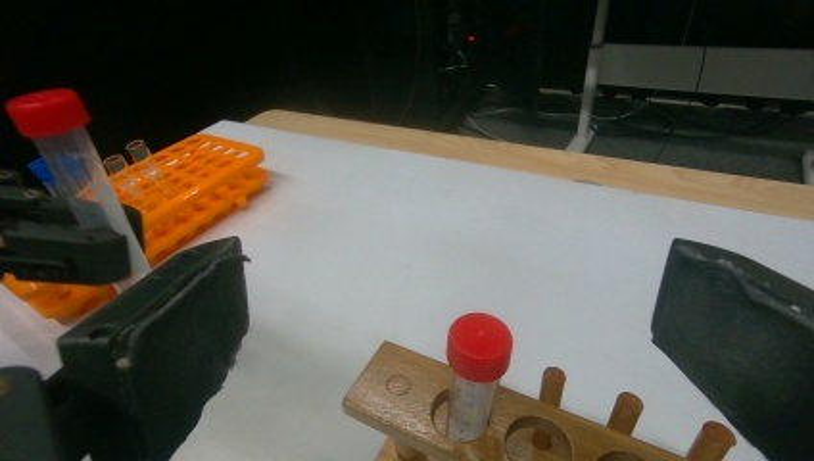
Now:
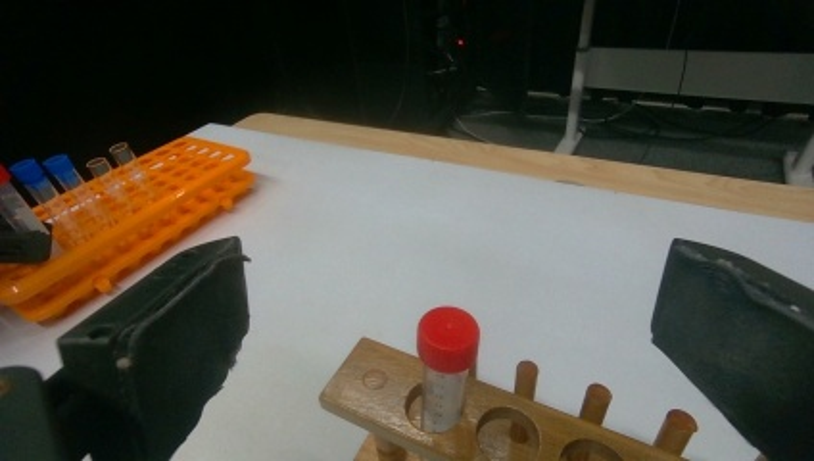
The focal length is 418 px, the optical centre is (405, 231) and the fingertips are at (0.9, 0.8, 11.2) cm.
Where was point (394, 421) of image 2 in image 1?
[420, 429]
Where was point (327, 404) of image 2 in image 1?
[350, 409]
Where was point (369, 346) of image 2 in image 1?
[392, 350]
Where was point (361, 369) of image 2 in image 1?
[385, 374]
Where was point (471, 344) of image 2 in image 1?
[504, 353]
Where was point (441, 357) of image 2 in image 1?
[473, 366]
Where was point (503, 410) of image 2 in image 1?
[532, 418]
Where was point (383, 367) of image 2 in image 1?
[406, 373]
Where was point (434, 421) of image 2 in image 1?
[461, 429]
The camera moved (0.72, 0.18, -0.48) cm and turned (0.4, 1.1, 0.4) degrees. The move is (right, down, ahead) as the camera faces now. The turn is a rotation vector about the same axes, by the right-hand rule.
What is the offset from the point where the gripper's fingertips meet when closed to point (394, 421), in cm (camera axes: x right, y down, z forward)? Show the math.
In image 1: (420, 429)
Lens distortion: small
Without the rotation = (420, 429) rotated by (-0.4, -1.1, -0.4) degrees = (413, 432)
Parallax in x = 413 − 394 = 19 px
Pixels from centre = 413 − 405 = 8 px
Depth = (focal length × move right − pixels from centre × move ahead) / parallax = (418 × 0.72 − 8 × (-0.48)) / 19 = (300.96 − (-3.84)) / 19 = 304.8 / 19 = 16.0 cm
Right of the camera = (x − centre x) × depth / focal length = (394 − 405) × 16.0 / 418 = -0.4 cm
Down from the camera = (y − centre y) × depth / focal length = (421 − 231) × 16.0 / 418 = 7.3 cm
From the fingertips = (right, down, depth) − fingertips = (-0.4, 7.3, 16.0) − (0.9, 0.8, 11.2) = (-1.3, 6.5, 4.8) cm
If I closed now, would that point be between the fingertips? no
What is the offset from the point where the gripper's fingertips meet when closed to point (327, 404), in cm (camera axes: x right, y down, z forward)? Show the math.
In image 1: (350, 409)
Lens distortion: small
Without the rotation = (350, 409) rotated by (-0.4, -1.1, -0.4) degrees = (343, 413)
Parallax in x = 343 − 327 = 16 px
Pixels from centre = 343 − 405 = -62 px
Depth = (focal length × move right − pixels from centre × move ahead) / parallax = (418 × 0.72 − (-62) × (-0.48)) / 16 = (300.96 − 29.76) / 16 = 271.2 / 16 = 16.9 cm
Right of the camera = (x − centre x) × depth / focal length = (327 − 405) × 16.9 / 418 = -3.2 cm
Down from the camera = (y − centre y) × depth / focal length = (404 − 231) × 16.9 / 418 = 7.0 cm
From the fingertips = (right, down, depth) − fingertips = (-3.2, 7.0, 16.9) − (0.9, 0.8, 11.2) = (-4.1, 6.2, 5.7) cm
If I closed now, would that point be between the fingertips? no
